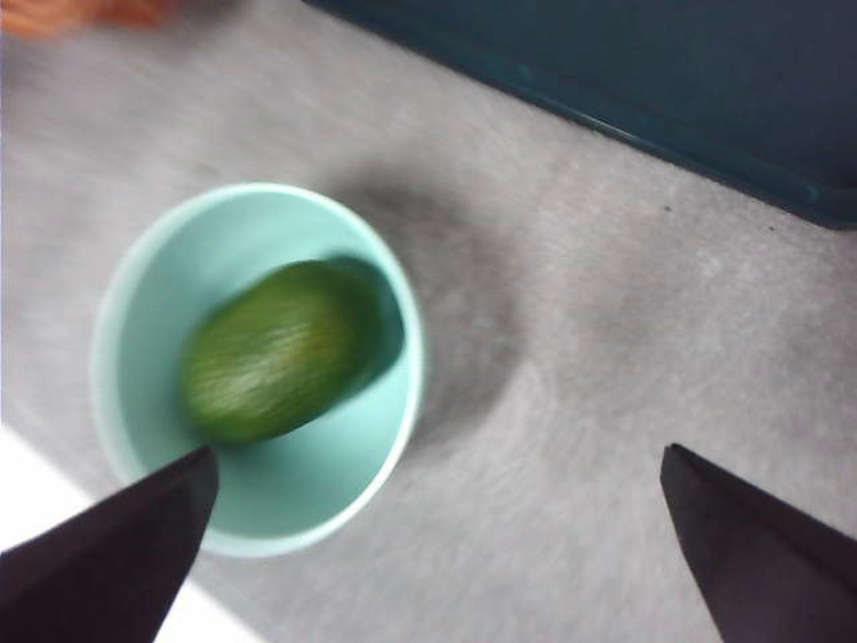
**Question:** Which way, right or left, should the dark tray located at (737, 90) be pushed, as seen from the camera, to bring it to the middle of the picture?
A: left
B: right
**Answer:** A

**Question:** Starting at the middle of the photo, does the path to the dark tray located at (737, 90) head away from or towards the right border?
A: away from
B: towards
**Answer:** B

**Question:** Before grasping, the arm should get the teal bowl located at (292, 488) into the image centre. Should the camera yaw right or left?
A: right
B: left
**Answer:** B

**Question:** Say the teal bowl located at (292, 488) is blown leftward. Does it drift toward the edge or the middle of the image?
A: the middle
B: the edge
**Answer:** B

